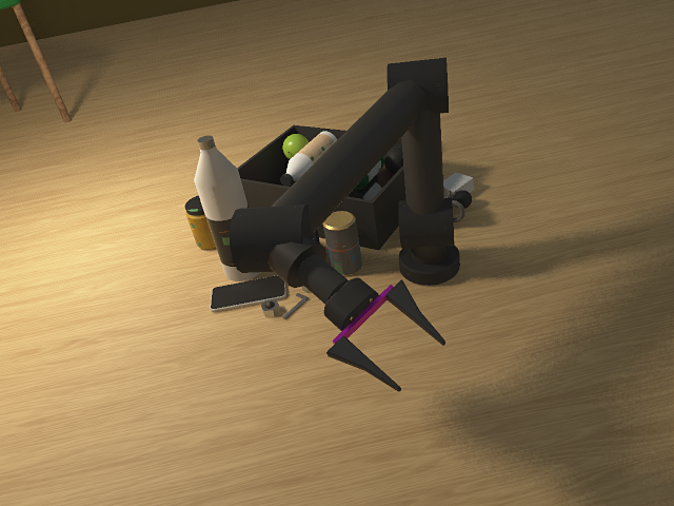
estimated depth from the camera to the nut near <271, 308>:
1118 millimeters.
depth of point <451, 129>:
1680 millimeters.
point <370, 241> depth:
1247 millimeters.
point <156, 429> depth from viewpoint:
940 millimeters.
